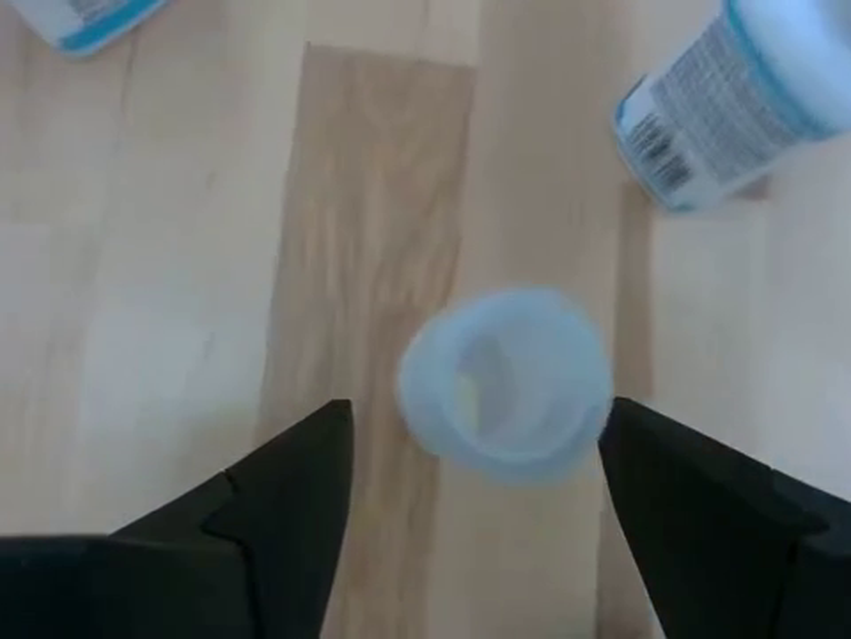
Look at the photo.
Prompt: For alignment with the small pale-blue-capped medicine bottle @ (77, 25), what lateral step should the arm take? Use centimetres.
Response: Left by 9.2cm

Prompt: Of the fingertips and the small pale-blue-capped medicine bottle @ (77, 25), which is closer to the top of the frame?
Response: The small pale-blue-capped medicine bottle @ (77, 25)

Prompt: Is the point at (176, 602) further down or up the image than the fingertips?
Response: Down

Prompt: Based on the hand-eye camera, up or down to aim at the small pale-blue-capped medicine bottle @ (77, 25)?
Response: Up

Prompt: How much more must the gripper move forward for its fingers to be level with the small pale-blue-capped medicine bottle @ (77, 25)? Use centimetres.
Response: 5.3cm

